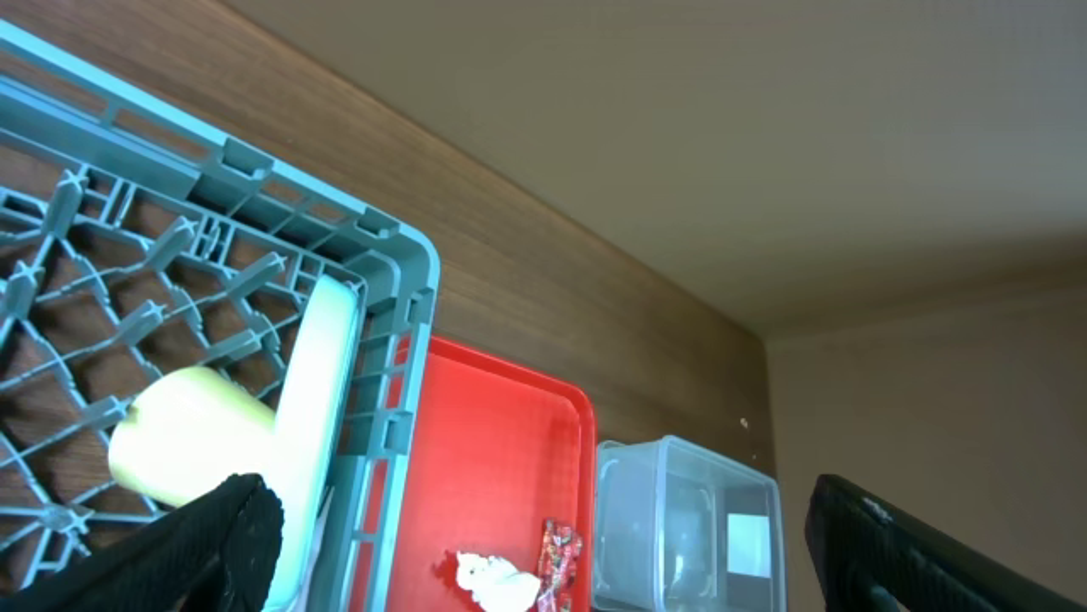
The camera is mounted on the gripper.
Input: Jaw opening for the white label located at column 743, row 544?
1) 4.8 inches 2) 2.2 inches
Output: 2
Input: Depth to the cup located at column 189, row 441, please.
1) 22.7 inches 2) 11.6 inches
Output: 2
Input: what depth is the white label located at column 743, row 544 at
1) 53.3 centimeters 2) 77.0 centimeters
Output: 2
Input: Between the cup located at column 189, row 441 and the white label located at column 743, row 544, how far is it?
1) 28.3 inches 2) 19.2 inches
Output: 1
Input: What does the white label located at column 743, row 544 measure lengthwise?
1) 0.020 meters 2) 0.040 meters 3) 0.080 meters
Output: 3
